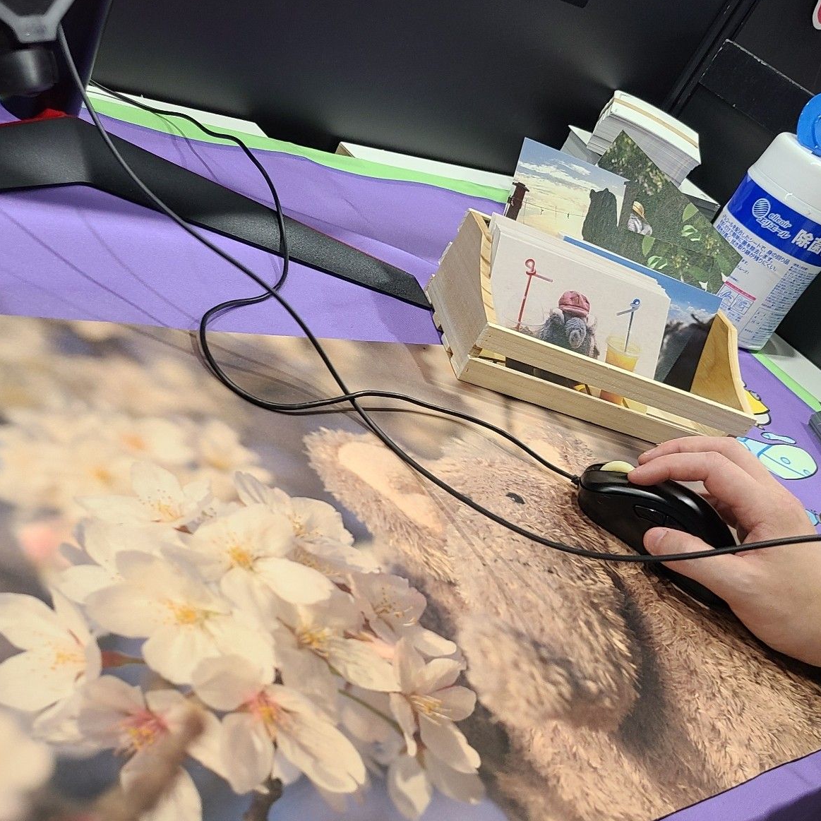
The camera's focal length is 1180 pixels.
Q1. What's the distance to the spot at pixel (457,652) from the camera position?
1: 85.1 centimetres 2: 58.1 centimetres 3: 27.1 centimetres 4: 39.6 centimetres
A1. 2

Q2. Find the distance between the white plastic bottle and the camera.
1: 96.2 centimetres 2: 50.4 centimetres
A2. 1

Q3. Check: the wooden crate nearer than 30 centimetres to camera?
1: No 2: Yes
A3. 1

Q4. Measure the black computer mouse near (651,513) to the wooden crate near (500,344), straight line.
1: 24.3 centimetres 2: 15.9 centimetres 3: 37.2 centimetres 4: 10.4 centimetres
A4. 2

